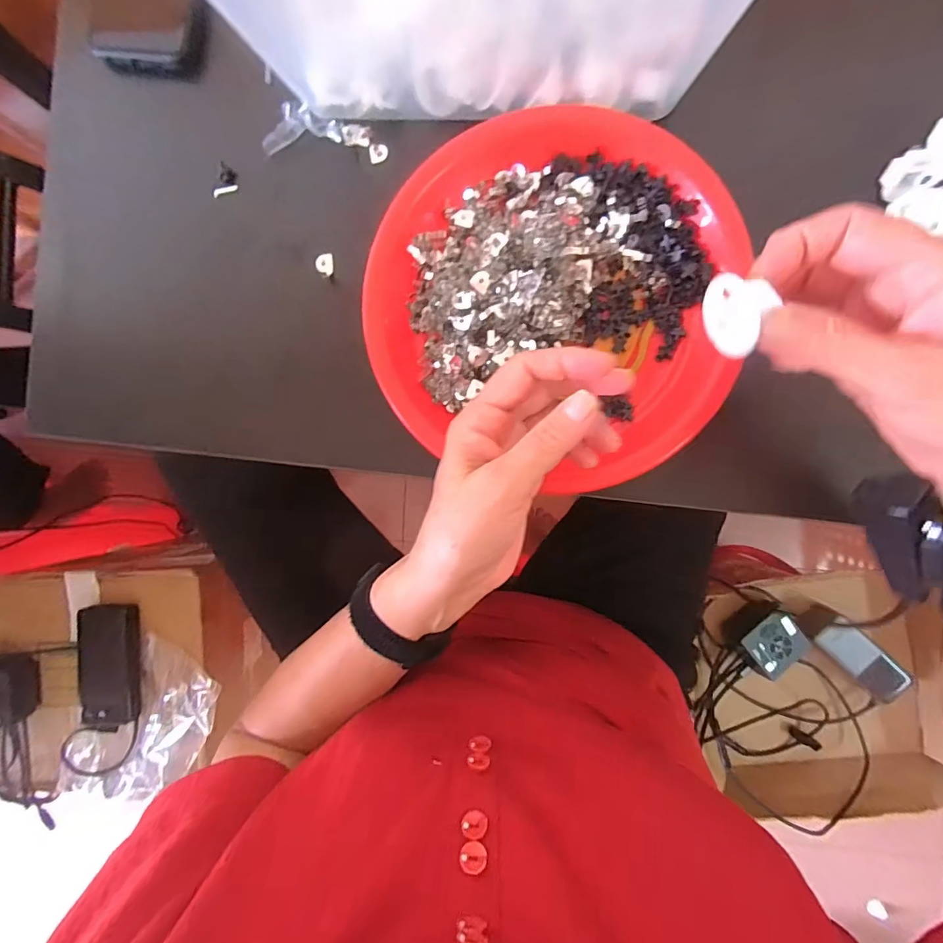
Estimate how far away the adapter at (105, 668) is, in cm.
60.7
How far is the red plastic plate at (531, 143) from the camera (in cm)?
29.6
